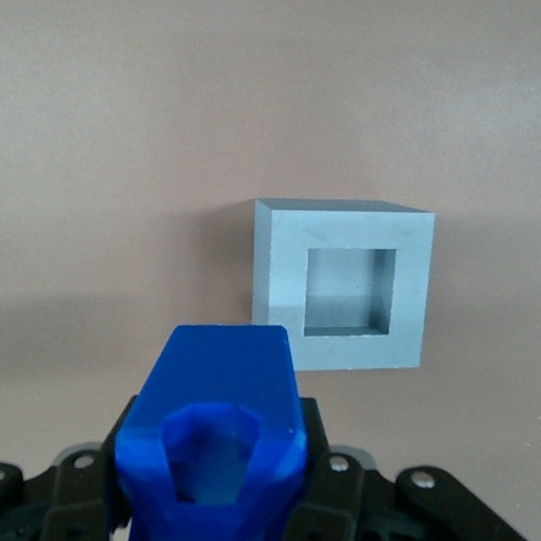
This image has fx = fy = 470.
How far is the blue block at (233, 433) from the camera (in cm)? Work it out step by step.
Real size ≈ 4.6 cm
Endpoints: (118, 433), (305, 433)
Apparent size = 305 - 118 = 187 px
Depth = focal length · real size / apparent size = 470 · 4.6 / 187 = 11.6 cm
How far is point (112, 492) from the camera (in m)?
0.11
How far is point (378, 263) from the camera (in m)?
0.26
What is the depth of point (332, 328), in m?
0.27
